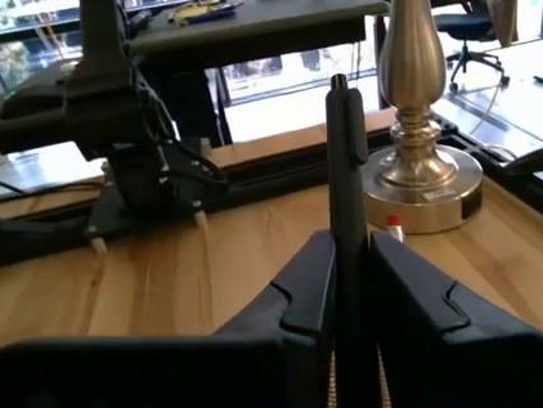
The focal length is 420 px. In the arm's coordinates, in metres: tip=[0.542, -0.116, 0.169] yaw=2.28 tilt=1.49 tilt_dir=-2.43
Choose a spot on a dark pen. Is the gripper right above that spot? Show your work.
Dark pen: pixel (345, 164)
Spot straight below the gripper: (355, 248)
Offset right in the picture ≈ 0.000 m
Offset up in the picture ≈ 0.012 m
Picture right, in the arm's axes = (cos(yaw), sin(yaw)) = (cos(2.28), sin(2.28)) = (-0.651, 0.759)
Picture up, in the arm's axes = (-sin(yaw), cos(yaw)) = (-0.759, -0.651)
Move = offset right × picture right + offset up × picture up = 0.000 × (-0.651, 0.759) + 0.012 × (-0.759, -0.651) = (-0.009, -0.008) m
New position = tip + move = (0.542, -0.116) + (-0.009, -0.008) = (0.533, -0.124) m
Length of the move = √((-0.009)² + (-0.008)²) = 0.012 m
Lined up (within 0.02 m)? 0.012 < 0.02, so yes
